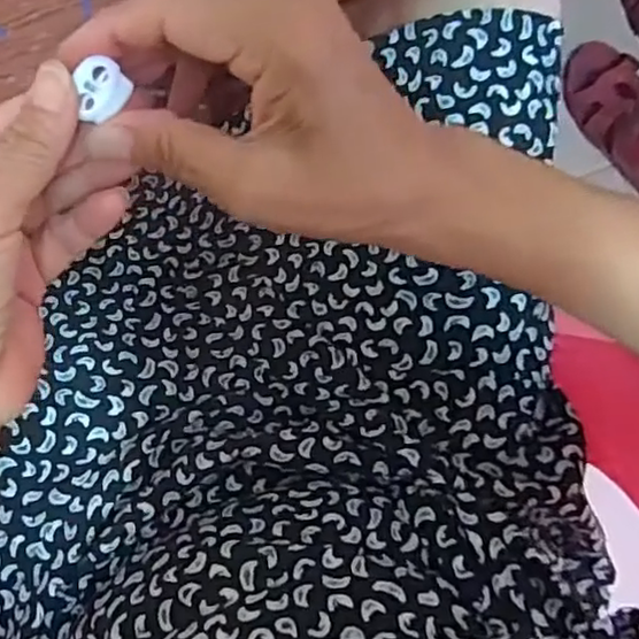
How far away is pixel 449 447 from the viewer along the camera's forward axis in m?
0.421

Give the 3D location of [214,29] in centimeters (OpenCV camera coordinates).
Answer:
(-3.3, -9.0, 21.6)

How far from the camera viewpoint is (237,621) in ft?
1.086

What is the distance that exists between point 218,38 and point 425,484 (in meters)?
0.257

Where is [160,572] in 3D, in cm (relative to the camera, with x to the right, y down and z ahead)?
(-8.2, 12.8, 36.1)

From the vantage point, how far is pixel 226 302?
453 mm

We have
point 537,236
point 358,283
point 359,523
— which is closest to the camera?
point 537,236

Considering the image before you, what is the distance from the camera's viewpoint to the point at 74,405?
0.406 metres

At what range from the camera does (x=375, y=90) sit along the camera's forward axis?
237mm

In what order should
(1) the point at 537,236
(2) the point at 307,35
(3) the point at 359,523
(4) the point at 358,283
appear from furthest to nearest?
1. (4) the point at 358,283
2. (3) the point at 359,523
3. (1) the point at 537,236
4. (2) the point at 307,35

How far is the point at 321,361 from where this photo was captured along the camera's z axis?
0.431 m

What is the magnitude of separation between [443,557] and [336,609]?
6.8 cm

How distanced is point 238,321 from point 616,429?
223 millimetres

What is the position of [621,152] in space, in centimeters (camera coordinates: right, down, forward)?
(31.2, -18.1, 84.5)

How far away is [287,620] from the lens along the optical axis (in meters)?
0.326

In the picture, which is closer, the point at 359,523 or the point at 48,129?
the point at 48,129

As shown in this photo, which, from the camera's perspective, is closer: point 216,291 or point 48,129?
point 48,129

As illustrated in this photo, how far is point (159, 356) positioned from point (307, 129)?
0.778 feet

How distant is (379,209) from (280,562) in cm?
19.2

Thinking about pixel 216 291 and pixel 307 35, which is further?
pixel 216 291

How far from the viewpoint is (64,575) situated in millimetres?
379

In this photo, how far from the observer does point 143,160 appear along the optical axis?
24.1 centimetres

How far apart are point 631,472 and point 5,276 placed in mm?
370
